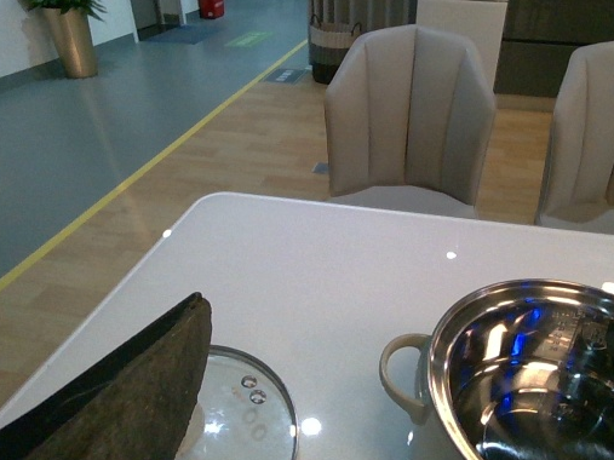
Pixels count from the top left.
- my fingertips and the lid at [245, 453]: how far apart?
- approx. 16.6 in
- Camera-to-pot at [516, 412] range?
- approx. 17.5 in
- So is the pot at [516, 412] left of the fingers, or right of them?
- right
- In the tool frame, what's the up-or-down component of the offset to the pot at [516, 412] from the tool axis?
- 12.3 in down
